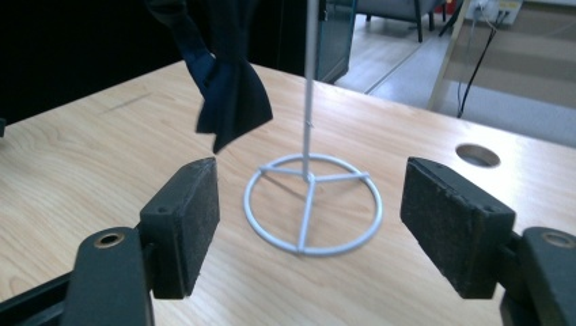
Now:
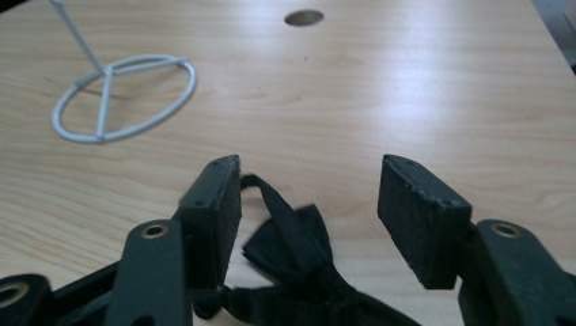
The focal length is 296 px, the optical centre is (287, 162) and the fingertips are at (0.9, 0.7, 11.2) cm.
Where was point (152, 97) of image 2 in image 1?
[338, 210]
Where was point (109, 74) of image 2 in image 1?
[312, 182]
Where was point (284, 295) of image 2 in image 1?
out of view
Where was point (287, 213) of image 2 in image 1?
out of view
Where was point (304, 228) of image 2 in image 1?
out of view
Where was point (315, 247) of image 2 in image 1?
out of view
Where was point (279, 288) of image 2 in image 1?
out of view
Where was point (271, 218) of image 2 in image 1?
out of view
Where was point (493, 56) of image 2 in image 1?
out of view
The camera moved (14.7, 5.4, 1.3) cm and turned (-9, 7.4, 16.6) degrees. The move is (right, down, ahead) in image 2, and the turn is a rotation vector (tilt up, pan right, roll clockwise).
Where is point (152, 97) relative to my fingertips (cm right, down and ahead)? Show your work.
In image 1: (338, 210)
Lens distortion: small
Corrected for the turn = (338, 210) rotated by (9, -7.4, -16.6) degrees = (304, 153)
Shift in x = 304 - 152 = 152 px
Pixels from centre = 304 - 287 = 17 px
Depth = (focal length × move right - pixels from centre × move ahead) / shift = (296 × 14.7 - 17 × 1.3) / 152 = (4351.2 - 22.1) / 152 = 4329.1 / 152 = 28.5 cm
Right of the camera = (x - centre x) × depth / focal length = (152 - 287) × 28.5 / 296 = -13.0 cm
Down from the camera = (y - centre y) × depth / focal length = (97 - 162) × 28.5 / 296 = -6.3 cm
Offset = (right, down, depth) - fingertips = (-13.0, -6.3, 28.5) - (0.9, 0.7, 11.2) = (-13.9, -7.0, 17.3) cm
Between the fingers? no
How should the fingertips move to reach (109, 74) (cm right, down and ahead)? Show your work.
In image 1: (312, 182)
Lens distortion: small
Corrected for the turn = (312, 182) rotated by (9, -7.4, -16.6) degrees = (272, 134)
Shift in x = 272 - 109 = 163 px
Pixels from centre = 272 - 287 = -15 px
Depth = (focal length × move right - pixels from centre × move ahead) / shift = (296 × 14.7 - (-15) × 1.3) / 163 = (4351.2 - (-19.5)) / 163 = 4370.7 / 163 = 26.8 cm
Right of the camera ≈ -16.3 cm
Down from the camera ≈ -8.1 cm
Offset = (right, down, depth) - fingertips = (-16.3, -8.1, 26.8) - (0.9, 0.7, 11.2) = (-17.2, -8.8, 15.6) cm
Between the fingers? no
